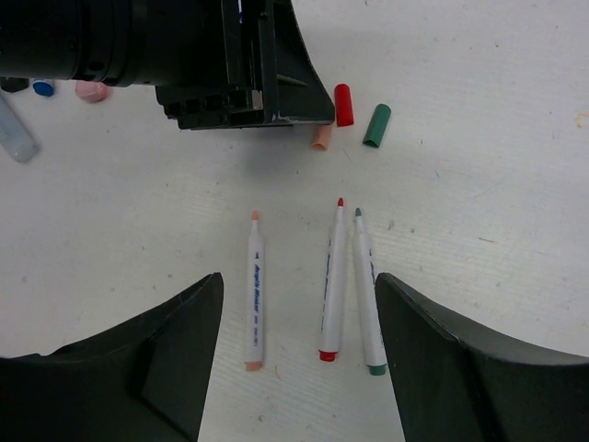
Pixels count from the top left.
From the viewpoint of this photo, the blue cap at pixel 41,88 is 0.326 m away.
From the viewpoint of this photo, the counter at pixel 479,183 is 0.250 m away.
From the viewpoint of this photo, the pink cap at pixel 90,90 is 0.314 m away.
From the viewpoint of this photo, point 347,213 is 0.263 m away.
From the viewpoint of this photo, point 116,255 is 0.290 m away.
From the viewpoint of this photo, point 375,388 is 0.236 m away.
